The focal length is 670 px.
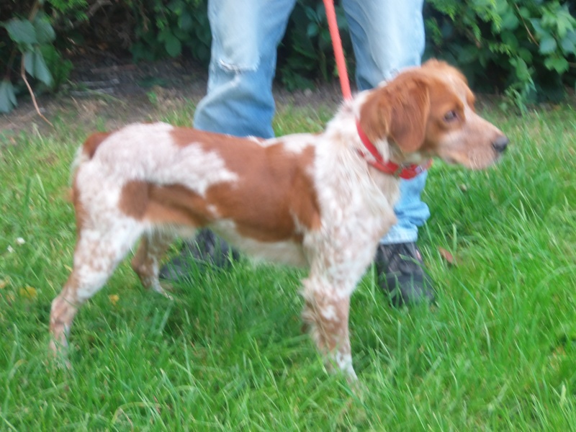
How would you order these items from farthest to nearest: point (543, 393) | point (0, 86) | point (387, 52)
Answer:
point (0, 86), point (387, 52), point (543, 393)

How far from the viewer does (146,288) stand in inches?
121

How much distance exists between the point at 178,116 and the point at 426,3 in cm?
213

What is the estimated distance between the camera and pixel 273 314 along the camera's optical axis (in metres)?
2.75

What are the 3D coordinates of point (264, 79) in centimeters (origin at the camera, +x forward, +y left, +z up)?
(313, 11, 64)

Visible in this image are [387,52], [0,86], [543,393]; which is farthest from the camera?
[0,86]

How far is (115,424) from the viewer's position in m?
2.20

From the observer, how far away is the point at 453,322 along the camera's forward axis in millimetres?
2568

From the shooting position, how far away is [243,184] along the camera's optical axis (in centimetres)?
248

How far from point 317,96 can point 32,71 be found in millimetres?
2278

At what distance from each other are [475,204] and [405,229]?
0.56 metres

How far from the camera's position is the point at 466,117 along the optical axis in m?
2.42

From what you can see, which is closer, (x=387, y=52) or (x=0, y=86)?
(x=387, y=52)

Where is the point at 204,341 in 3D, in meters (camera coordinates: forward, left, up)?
(2.65, 0.33, -0.50)

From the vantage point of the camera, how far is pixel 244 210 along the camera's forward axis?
2.52 meters

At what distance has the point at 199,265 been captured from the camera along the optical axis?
3.18 meters

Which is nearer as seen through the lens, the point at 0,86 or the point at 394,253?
the point at 394,253

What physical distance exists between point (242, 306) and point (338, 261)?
56 centimetres

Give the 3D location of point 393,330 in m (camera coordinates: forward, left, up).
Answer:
(2.66, -0.42, -0.46)

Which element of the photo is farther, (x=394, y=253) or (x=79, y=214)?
(x=394, y=253)

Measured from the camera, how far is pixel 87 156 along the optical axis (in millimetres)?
2549

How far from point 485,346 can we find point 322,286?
2.13 feet

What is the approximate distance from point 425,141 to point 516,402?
94cm
